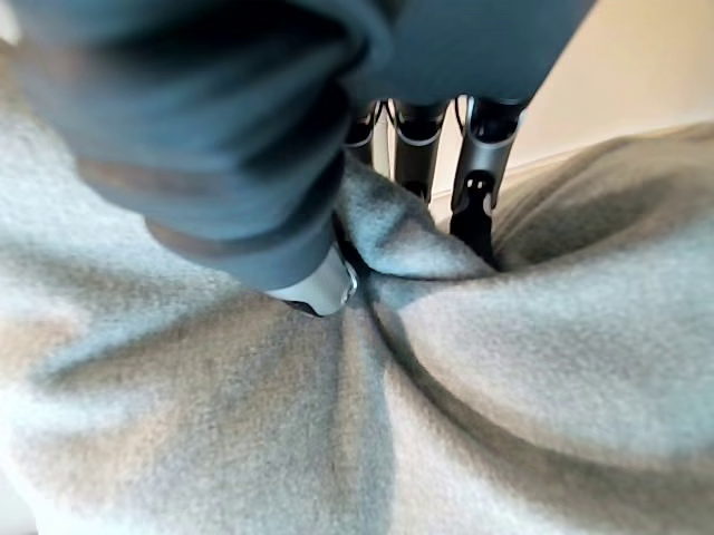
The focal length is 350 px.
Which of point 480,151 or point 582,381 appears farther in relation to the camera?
point 480,151

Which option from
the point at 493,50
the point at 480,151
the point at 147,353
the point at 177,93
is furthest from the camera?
the point at 480,151

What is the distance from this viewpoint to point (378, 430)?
93 mm

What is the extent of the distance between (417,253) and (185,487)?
0.261ft

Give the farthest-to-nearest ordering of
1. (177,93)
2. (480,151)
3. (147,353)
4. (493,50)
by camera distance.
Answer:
(480,151) → (147,353) → (493,50) → (177,93)

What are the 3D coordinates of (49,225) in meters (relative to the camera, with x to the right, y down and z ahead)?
(-0.070, -0.014, 0.084)

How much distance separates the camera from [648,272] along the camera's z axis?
0.087 metres

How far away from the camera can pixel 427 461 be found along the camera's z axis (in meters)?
0.089

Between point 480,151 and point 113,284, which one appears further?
point 480,151

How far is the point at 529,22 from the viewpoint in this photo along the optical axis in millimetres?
60

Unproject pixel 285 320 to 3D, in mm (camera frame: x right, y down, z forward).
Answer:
(-15, 10, 94)

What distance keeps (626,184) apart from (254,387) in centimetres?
12.4

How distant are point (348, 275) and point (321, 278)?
0.042 feet

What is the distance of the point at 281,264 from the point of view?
2.82 inches

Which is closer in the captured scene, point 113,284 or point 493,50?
point 493,50

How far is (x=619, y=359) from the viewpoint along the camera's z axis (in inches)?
3.39

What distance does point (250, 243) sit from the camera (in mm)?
64

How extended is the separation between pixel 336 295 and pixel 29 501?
0.093 metres

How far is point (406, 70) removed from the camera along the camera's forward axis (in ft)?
0.222

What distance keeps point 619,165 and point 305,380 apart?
12.0 centimetres

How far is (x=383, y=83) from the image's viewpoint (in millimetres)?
70

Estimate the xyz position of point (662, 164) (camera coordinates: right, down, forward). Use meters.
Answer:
(0.097, -0.036, 0.106)

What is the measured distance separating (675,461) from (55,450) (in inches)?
5.80
